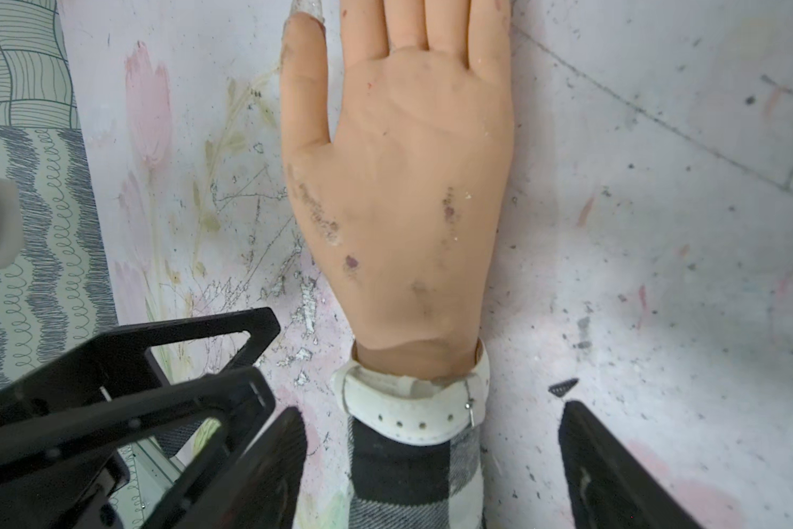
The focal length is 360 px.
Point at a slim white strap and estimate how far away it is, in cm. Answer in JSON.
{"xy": [417, 412], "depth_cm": 11.5}
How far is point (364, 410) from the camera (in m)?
0.119
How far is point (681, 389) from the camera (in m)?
0.113
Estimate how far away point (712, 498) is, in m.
0.112
